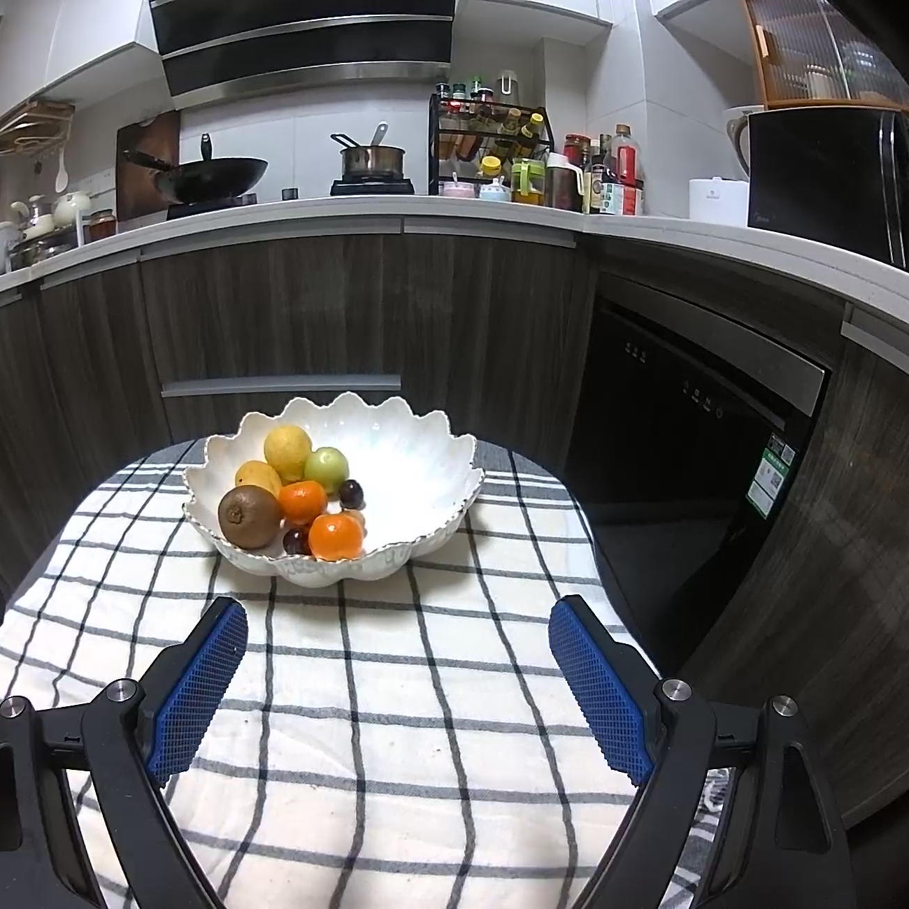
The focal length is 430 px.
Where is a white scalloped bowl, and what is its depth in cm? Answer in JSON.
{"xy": [416, 471], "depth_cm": 47.1}
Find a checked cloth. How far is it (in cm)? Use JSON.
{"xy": [400, 746], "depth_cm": 23.6}
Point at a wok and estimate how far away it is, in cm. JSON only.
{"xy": [210, 178], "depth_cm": 81.0}
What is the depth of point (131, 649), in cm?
28.2
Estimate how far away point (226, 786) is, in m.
0.200
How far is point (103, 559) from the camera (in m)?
0.363
